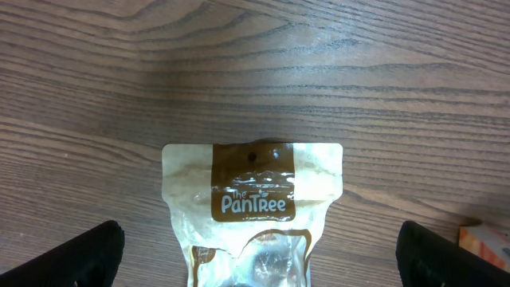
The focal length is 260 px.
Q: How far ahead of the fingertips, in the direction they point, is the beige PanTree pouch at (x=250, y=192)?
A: 10.5 cm ahead.
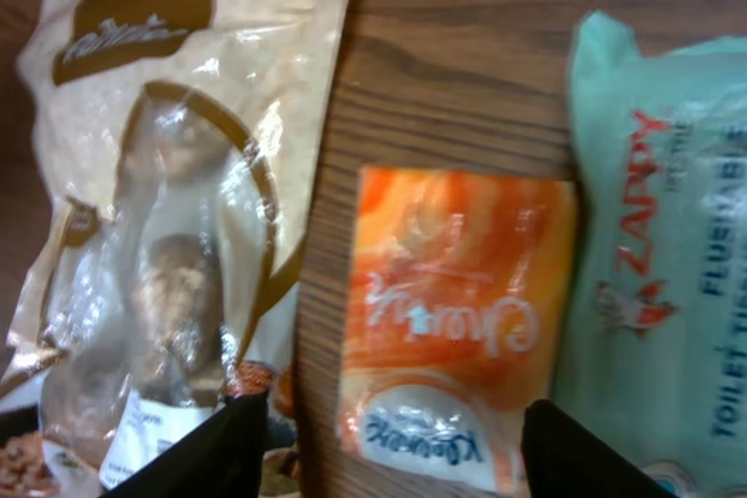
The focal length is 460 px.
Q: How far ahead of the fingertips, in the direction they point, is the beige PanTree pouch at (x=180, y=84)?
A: 7.0 cm ahead.
